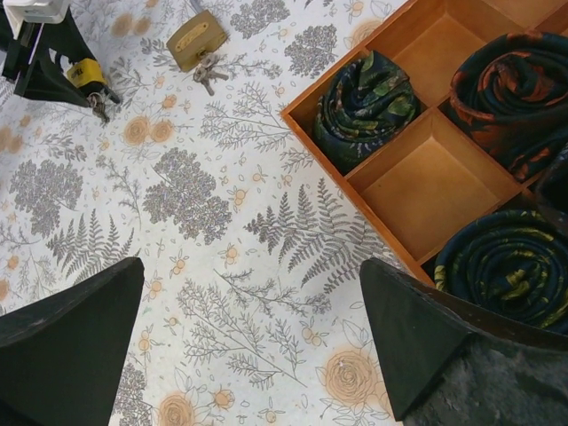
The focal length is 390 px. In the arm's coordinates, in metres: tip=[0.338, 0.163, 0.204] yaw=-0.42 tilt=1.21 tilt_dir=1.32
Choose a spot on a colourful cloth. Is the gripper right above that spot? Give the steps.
Colourful cloth: pixel (533, 83)
Spot straight below the gripper: (351, 301)
Error right in the picture ≈ 0.138 m
Error up in the picture ≈ 0.121 m
Picture right, in the arm's axes = (cos(yaw), sin(yaw)) = (cos(-0.42), sin(-0.42)) = (0.913, -0.408)
Picture up, in the arm's axes = (-sin(yaw), cos(yaw)) = (0.408, 0.913)
Move = error right × picture right + error up × picture up = 0.138 × (0.913, -0.408) + 0.121 × (0.408, 0.913) = (0.175, 0.054) m
New position = tip + move = (0.338, 0.163) + (0.175, 0.054) = (0.513, 0.217) m
Length of the move = √(0.175² + 0.054²) = 0.183 m
Lined up (within 0.02 m)? 0.183 ≥ 0.02, so no
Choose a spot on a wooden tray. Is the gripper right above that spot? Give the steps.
Wooden tray: pixel (429, 184)
Spot straight below the gripper: (351, 301)
Error right in the picture ≈ 0.072 m
Error up in the picture ≈ 0.090 m
Picture right, in the arm's axes = (cos(yaw), sin(yaw)) = (cos(-0.42), sin(-0.42)) = (0.913, -0.408)
Picture up, in the arm's axes = (-sin(yaw), cos(yaw)) = (0.408, 0.913)
Move = error right × picture right + error up × picture up = 0.072 × (0.913, -0.408) + 0.090 × (0.408, 0.913) = (0.102, 0.053) m
New position = tip + move = (0.338, 0.163) + (0.102, 0.053) = (0.440, 0.216) m
Length of the move = √(0.102² + 0.053²) = 0.115 m
Lined up (within 0.02 m)? 0.115 ≥ 0.02, so no
